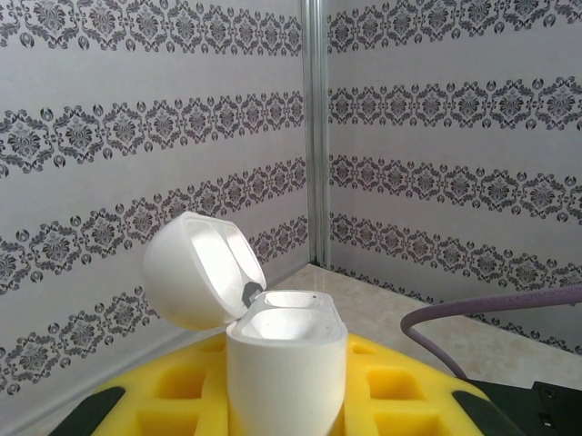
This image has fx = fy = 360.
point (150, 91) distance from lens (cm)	50
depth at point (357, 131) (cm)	71
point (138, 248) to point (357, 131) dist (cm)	46
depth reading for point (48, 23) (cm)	40
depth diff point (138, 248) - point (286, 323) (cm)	47
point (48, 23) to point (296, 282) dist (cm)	57
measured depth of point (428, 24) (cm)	57
